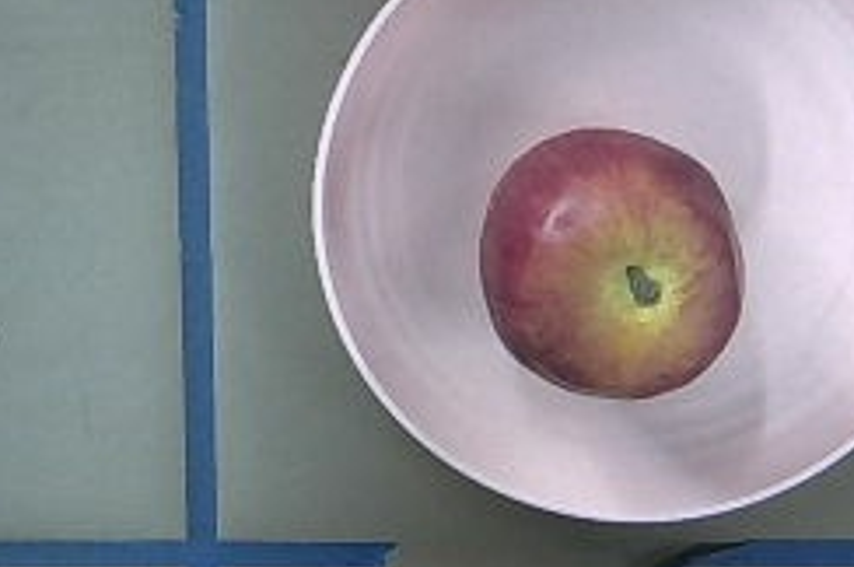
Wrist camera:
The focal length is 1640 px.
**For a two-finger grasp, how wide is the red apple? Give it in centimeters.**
Something like 7.0 cm.

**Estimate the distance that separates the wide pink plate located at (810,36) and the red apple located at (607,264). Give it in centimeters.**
Roughly 10.5 cm.

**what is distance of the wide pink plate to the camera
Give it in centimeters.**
It's 48.5 cm away.

